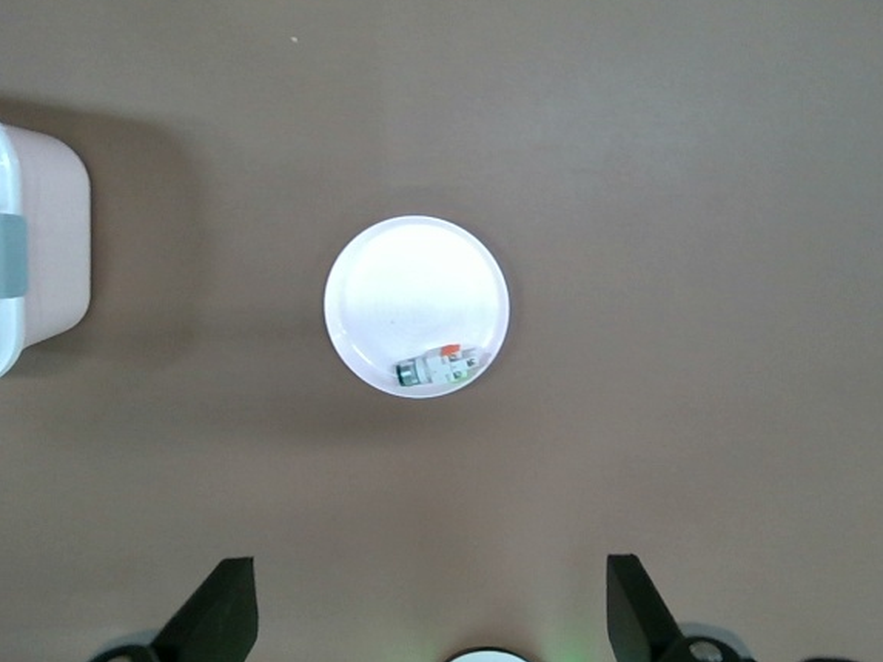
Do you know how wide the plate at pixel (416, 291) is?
About 7.3 inches
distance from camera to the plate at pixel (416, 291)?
About 23.9 inches
